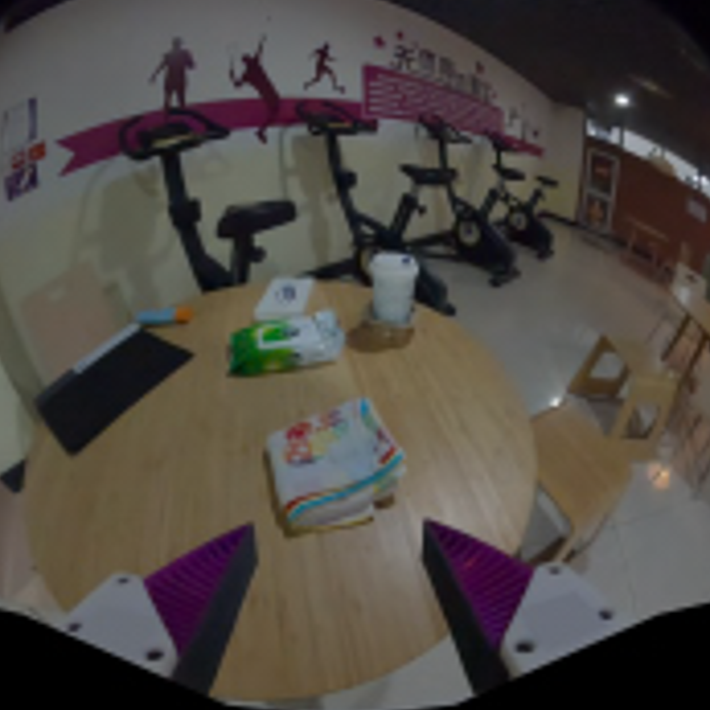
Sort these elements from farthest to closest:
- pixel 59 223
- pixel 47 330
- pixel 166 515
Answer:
pixel 59 223 → pixel 47 330 → pixel 166 515

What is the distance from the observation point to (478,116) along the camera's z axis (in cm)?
345.5

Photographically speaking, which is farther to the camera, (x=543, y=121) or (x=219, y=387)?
(x=543, y=121)

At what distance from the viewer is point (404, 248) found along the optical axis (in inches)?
87.32

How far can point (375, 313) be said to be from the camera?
0.711m

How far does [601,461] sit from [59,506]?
129.7 centimetres

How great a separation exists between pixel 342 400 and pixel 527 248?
4.554m

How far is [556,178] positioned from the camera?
5638 millimetres

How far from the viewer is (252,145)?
1969 mm

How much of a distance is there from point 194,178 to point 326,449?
6.735 feet

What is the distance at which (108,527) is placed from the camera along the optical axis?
1.136 feet

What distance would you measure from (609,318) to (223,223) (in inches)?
131.89

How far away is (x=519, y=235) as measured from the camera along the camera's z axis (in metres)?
4.130

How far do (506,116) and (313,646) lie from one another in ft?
18.563

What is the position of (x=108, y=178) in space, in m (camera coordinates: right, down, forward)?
(-1.310, -1.015, 1.419)

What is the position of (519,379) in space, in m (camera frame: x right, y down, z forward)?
(0.987, 0.127, 2.000)

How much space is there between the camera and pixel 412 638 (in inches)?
10.69

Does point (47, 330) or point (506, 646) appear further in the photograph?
point (47, 330)

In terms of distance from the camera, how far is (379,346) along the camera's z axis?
69.2 cm

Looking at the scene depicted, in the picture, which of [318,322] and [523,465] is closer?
[523,465]

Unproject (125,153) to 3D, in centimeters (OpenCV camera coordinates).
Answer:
(-100.1, -94.3, 115.6)

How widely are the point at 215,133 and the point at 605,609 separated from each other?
1848 millimetres

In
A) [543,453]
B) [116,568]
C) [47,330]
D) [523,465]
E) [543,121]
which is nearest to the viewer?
[116,568]
